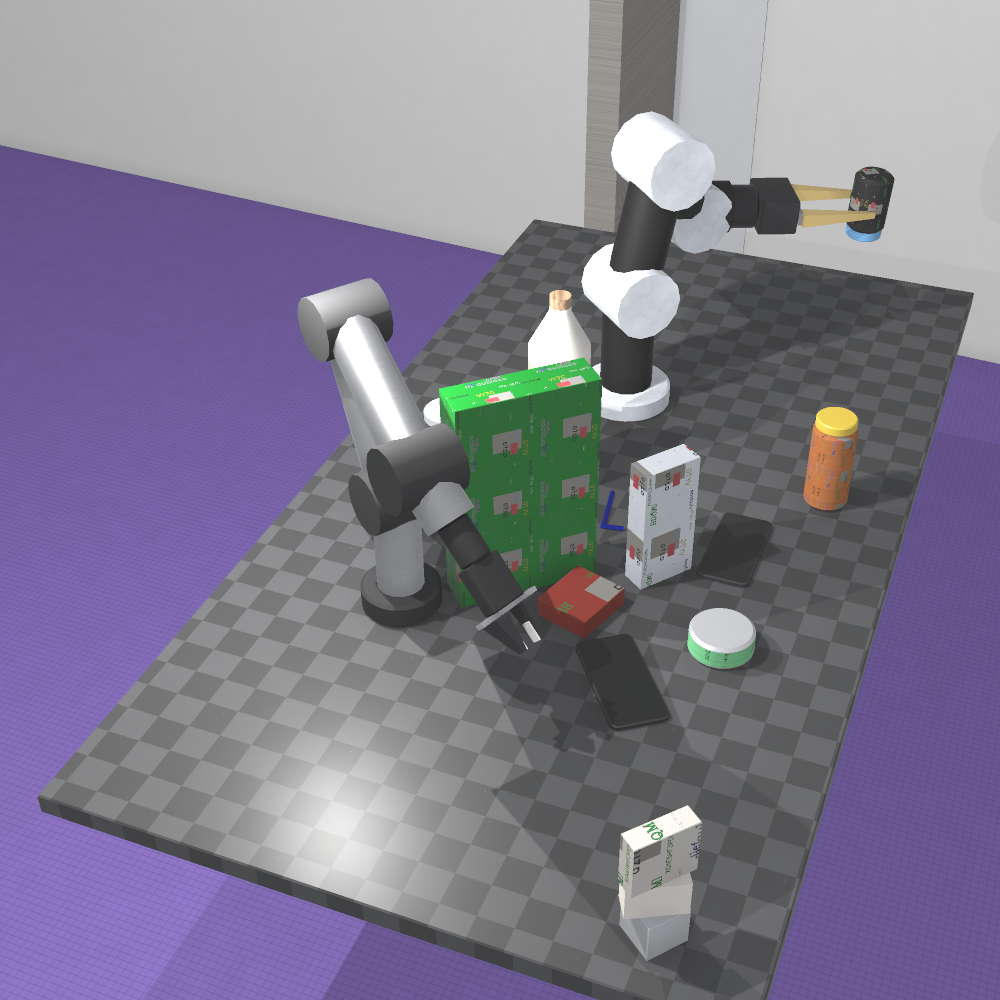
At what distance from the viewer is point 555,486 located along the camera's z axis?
74.31 inches

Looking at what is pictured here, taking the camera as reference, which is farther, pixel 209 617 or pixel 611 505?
pixel 611 505

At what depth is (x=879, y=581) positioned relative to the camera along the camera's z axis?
1.982m

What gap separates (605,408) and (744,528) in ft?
1.129

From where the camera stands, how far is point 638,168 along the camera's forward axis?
2.095 meters

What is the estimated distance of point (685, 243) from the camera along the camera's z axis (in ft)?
7.511

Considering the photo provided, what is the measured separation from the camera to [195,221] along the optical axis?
4845mm

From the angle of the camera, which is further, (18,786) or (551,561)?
(18,786)

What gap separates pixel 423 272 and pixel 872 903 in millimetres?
2569

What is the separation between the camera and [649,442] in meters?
2.256

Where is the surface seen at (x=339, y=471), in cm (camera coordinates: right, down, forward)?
(-24.2, -4.3, 220.2)

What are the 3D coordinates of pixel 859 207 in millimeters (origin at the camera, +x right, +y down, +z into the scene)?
(574, -467, 2329)

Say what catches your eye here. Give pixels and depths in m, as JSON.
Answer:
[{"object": "phone", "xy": [622, 682], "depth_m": 1.818}, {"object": "box", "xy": [530, 468], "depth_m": 1.855}]

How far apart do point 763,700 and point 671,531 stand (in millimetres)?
268

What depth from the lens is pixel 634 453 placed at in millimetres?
2232

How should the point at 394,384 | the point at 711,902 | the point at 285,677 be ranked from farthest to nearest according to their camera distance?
the point at 285,677 > the point at 394,384 > the point at 711,902

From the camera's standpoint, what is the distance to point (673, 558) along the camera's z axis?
1975mm

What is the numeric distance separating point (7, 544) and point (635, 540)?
2.035m
